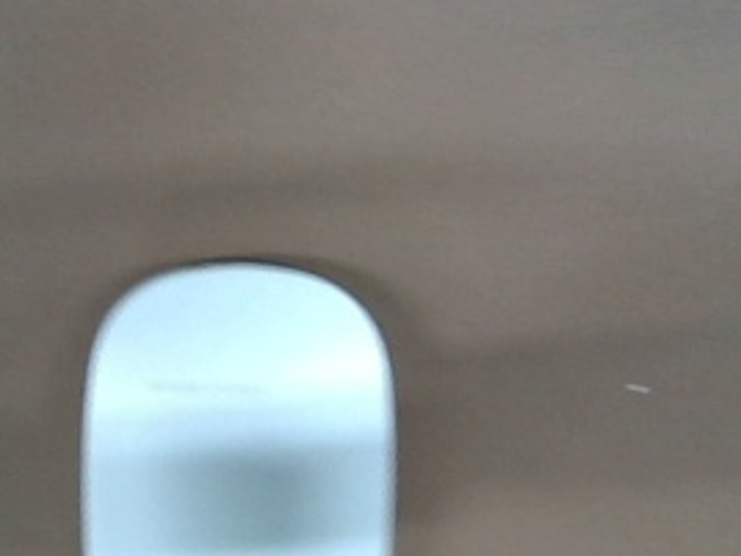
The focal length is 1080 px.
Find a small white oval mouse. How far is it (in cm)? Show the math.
Location: (239, 427)
Endpoints: (84, 510), (391, 510)
Size in the image = 391 - 84 = 307 px
Physical size: about 6.0 cm
Distance from the camera = focal length * physical size / size in the image = 1080 * 6.0 / 307 = 21.1 cm
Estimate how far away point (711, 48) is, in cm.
20.0
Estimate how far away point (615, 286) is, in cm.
21.3
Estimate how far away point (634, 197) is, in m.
0.208
